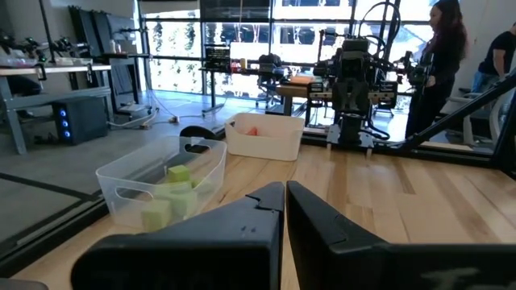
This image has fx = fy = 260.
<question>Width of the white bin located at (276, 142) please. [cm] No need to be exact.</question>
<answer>18 cm</answer>
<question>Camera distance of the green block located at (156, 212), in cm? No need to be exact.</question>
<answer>36 cm</answer>
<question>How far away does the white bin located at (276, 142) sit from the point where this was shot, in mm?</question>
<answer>623 mm</answer>
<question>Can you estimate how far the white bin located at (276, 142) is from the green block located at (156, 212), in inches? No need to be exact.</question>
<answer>13 in</answer>
